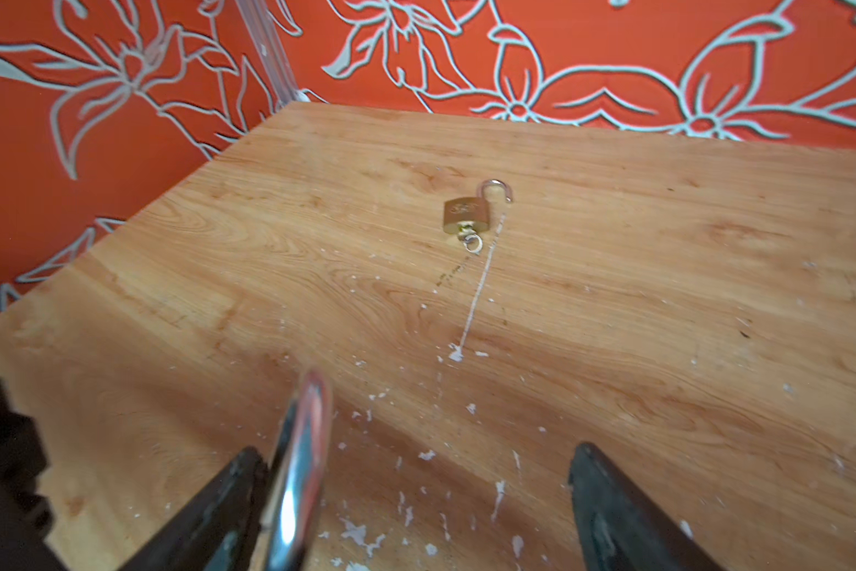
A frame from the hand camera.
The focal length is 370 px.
does the gripper need to shift left to line up with the small brass padlock
Yes or no?
No

Project the fingertip-to-small brass padlock vector onto the approach axis: how long is it?
~31.3 centimetres

